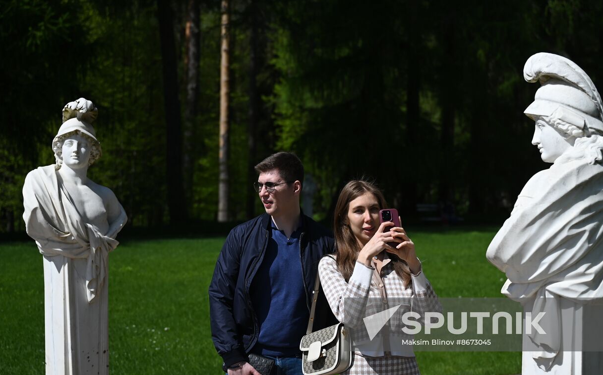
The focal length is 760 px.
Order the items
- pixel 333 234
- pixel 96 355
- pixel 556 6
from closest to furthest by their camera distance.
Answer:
pixel 333 234 → pixel 96 355 → pixel 556 6

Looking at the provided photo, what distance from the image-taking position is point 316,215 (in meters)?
38.5

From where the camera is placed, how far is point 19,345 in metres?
8.73

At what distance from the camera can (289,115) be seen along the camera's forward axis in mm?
35508

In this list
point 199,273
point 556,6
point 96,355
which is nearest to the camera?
point 96,355

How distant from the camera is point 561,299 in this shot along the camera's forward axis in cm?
358

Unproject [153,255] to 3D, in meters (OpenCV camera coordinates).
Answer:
(-3.00, 1.37, 15.58)

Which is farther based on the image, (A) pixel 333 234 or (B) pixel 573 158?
(A) pixel 333 234

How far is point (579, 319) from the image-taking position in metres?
3.58

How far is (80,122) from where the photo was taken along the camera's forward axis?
5.06 m

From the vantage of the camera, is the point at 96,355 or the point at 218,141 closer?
the point at 96,355

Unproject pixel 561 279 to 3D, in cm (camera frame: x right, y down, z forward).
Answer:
(122, 43, 354)

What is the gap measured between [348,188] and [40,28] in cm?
1595

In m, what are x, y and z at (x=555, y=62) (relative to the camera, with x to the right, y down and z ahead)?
(1.22, -0.60, 3.62)

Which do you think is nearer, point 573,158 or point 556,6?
point 573,158

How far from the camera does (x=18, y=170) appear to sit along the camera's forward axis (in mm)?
28438

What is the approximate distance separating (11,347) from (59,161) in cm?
434

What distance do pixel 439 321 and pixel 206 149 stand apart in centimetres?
3422

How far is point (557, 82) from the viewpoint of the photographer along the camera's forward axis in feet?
12.1

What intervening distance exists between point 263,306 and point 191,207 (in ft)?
109

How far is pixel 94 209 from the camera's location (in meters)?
5.05

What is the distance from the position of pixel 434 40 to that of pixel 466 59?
303cm

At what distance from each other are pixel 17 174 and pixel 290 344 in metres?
27.0
